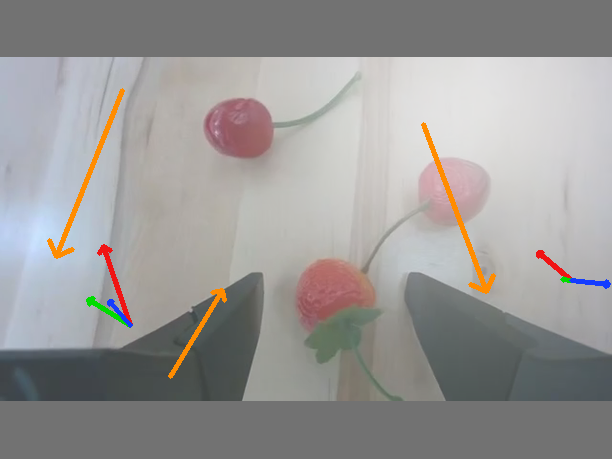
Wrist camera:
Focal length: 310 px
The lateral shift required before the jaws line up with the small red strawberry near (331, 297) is 0.3 cm left.
